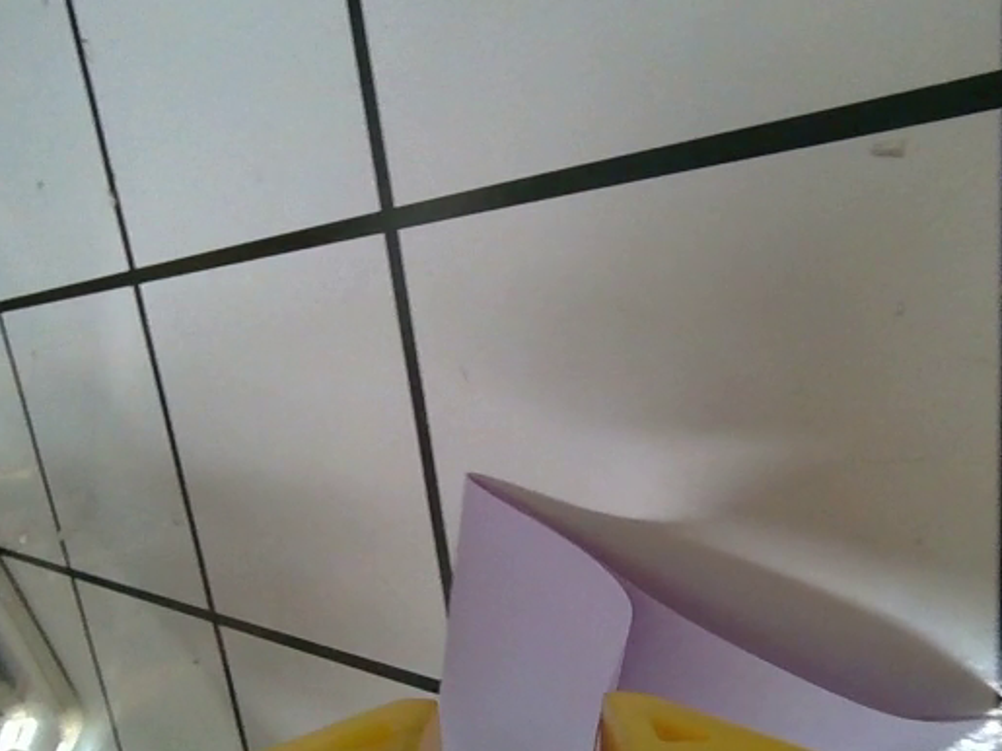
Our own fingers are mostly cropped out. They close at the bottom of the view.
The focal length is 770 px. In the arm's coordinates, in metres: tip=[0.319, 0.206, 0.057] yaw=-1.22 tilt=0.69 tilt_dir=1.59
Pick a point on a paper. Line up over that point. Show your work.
Paper: pixel (576, 604)
Where the gripper would land: (680, 605)
Offset right in the image ~ -0.020 m
Offset up in the image ~ -0.004 m
Image right, in the arm's axes = (cos(yaw), sin(yaw)) = (cos(-1.22), sin(-1.22)) = (0.344, -0.939)
Image up, in the arm's axes = (-sin(yaw), cos(yaw)) = (0.939, 0.344)
Move = offset right * image right + offset up * image up = -0.020 * (0.344, -0.939) + (-0.004) * (0.939, 0.344) = (-0.011, 0.017) m
New position = tip + move = (0.319, 0.206) + (-0.011, 0.017) = (0.308, 0.223) m
Distance to move = sqrt((-0.011)**2 + 0.017**2) = 0.02025 m
Already lined up (within 0.02 m)? 0.02025 >= 0.02, so no
